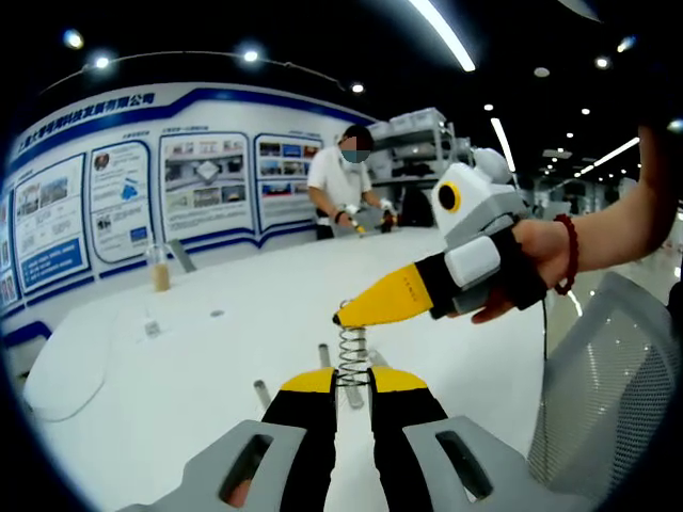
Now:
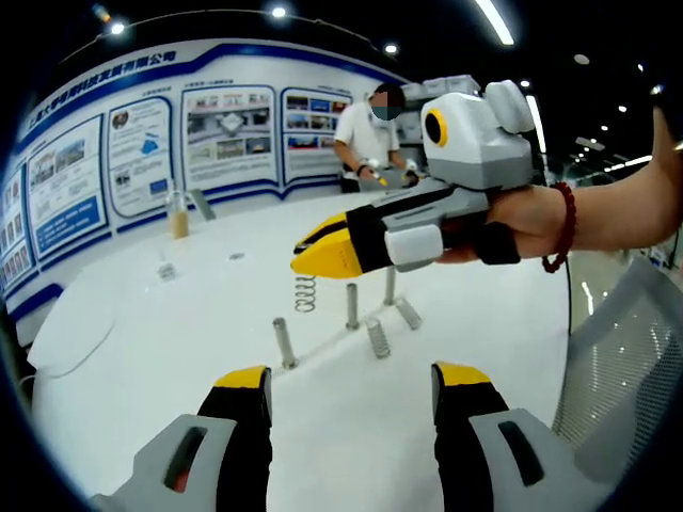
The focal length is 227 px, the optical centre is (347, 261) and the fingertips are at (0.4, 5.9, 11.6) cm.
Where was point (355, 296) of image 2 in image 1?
[327, 355]
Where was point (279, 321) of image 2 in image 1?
[259, 383]
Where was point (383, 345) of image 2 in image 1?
[357, 397]
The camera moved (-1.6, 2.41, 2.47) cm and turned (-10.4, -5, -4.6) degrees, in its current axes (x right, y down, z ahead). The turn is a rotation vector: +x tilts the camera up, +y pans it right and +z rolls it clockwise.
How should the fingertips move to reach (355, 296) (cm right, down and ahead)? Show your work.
Same point in image 1: (327, 355)
Lens distortion: too large to triangulate
Depth ≈ 24.3 cm
Right of the camera = (x - centre x) * depth / focal length = (355 - 347) * 24.3 / 227 = 0.9 cm
Down from the camera = (y - centre y) * depth / focal length = (296 - 261) * 24.3 / 227 = 3.7 cm
From the fingertips = (right, down, depth) - fingertips = (0.9, 3.7, 24.3) - (0.4, 5.9, 11.6) = (0.5, -2.2, 12.7) cm
Between the fingers? no
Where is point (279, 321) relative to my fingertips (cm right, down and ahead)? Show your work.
Same point in image 1: (259, 383)
Lens distortion: too large to triangulate
Depth ≈ 18.6 cm
Right of the camera ≈ -5.9 cm
Down from the camera ≈ 5.2 cm
From the fingertips = (right, down, depth) - fingertips = (-5.9, 5.2, 18.6) - (0.4, 5.9, 11.6) = (-6.3, -0.7, 7.0) cm
Between the fingers? no
